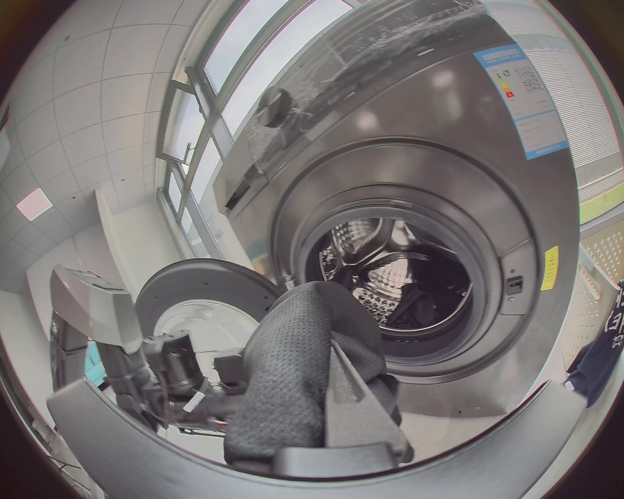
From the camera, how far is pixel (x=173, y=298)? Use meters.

0.288 m.

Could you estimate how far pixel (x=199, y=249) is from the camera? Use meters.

3.004 m.

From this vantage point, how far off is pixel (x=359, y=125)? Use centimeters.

15.1 cm.

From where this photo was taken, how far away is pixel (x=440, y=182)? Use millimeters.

138 mm.

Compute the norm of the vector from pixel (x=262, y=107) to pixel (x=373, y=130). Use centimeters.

16.0 cm.

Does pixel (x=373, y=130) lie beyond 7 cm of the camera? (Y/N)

Y.

